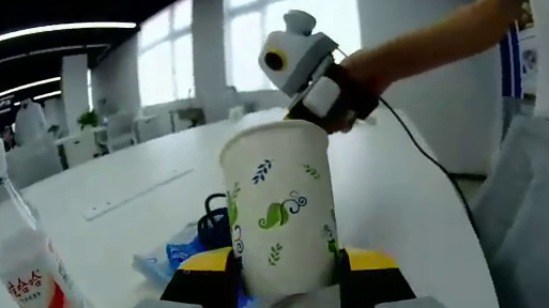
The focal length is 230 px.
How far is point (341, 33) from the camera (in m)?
2.10
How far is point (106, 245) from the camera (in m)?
0.23
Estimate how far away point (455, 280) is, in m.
0.14
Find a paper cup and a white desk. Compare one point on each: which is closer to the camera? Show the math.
Paper cup: pixel (277, 206), depth ≈ 9.8 cm
White desk: pixel (402, 201), depth ≈ 31.0 cm
Depths: 9.8 < 31.0
Closer: paper cup
